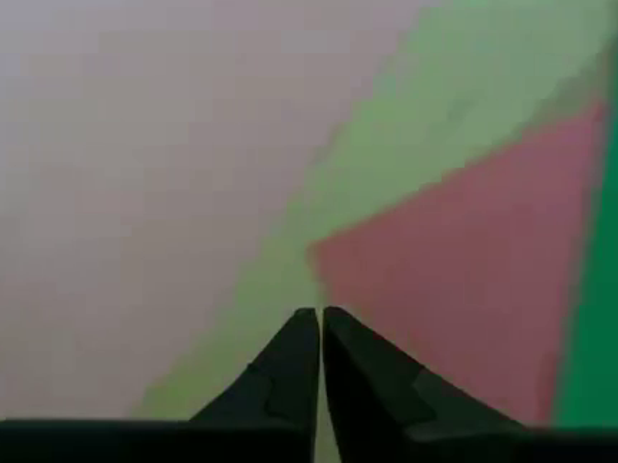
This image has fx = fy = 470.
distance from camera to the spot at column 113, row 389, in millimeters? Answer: 133
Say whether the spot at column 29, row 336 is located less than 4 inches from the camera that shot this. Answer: no
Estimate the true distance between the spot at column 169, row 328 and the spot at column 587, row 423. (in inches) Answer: 4.5
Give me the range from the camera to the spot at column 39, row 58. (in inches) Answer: 6.2
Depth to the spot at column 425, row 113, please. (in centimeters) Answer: 13.9
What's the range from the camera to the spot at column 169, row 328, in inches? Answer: 5.3
